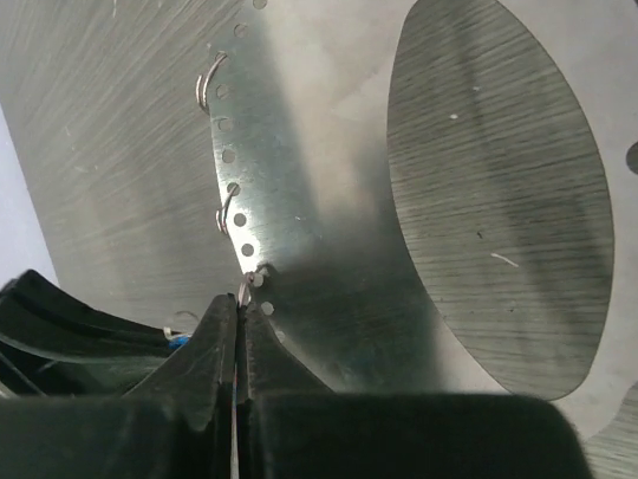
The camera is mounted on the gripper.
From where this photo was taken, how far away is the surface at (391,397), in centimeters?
3.5 centimeters

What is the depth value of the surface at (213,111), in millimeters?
262 millimeters

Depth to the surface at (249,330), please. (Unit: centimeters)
11.4 centimeters

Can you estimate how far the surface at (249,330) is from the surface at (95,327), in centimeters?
17.4 centimeters

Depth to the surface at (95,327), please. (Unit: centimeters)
25.3 centimeters

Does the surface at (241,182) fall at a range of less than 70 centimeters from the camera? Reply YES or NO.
YES

